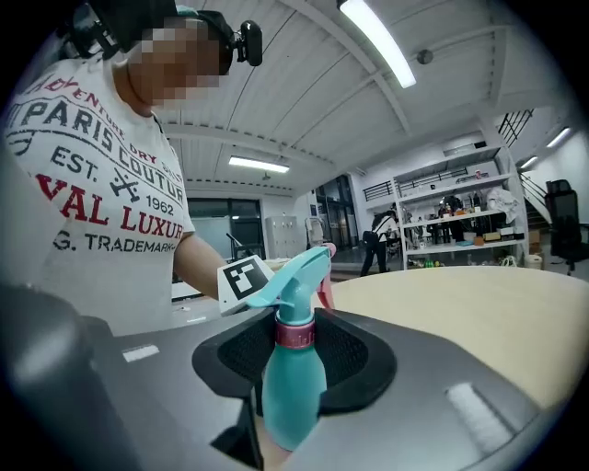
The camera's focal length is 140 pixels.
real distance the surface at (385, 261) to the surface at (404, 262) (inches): 13.1
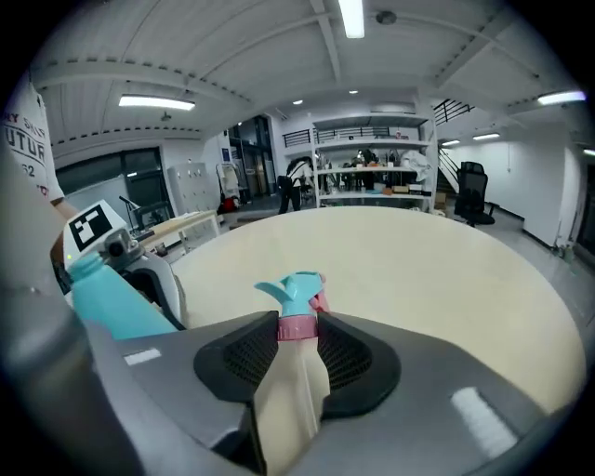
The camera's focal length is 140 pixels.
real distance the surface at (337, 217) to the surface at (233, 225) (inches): 134.9
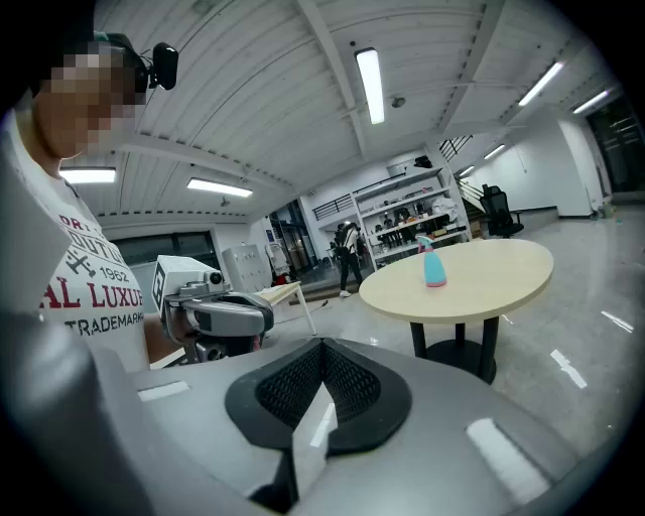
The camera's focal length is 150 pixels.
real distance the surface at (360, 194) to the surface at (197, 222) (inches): 151.3
